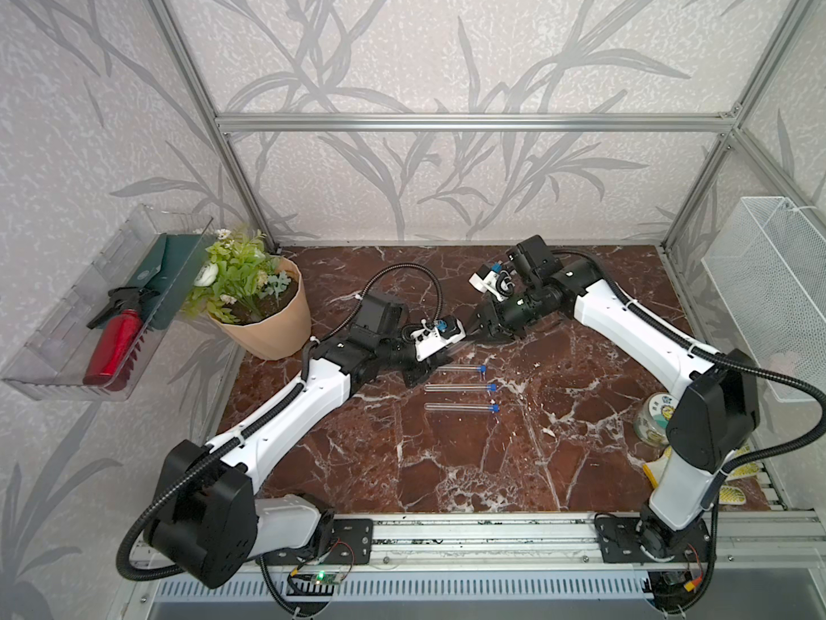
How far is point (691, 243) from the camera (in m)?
1.18
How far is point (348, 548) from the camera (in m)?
0.74
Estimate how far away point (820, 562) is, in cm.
73.1
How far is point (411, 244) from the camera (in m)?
1.25
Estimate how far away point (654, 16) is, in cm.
82.0
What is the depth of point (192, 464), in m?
0.41
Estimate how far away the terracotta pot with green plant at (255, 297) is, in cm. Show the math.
Opposite edges: (231, 338), (279, 256)
Physical size ≈ 19.9 cm
Size in the image = √((279 - 231)² + (338 - 256)²) = 95 px
Focal length ≈ 420 px
Distance from the camera = focal length · physical size / size in the image = 420 · 19.9 / 95 = 88.0 cm
